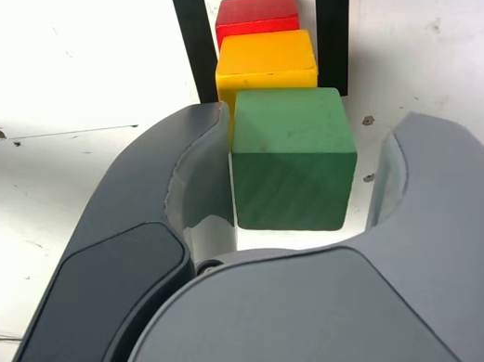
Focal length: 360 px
Suppose the image is mirrored top-to-bottom; is the yellow cube at (267, 59) then positioned lower in it than the green cube at (294, 144)? Format: JSON
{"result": "yes"}
If the camera faces along -z, as in OpenGL, which would have the larger z coordinate, the red cube at (268, 13) or the green cube at (294, 144)? Format: JSON
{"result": "the green cube"}
Is `depth(the red cube at (268, 13)) - depth(the green cube at (294, 144))` positive or negative? Format: JSON
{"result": "positive"}
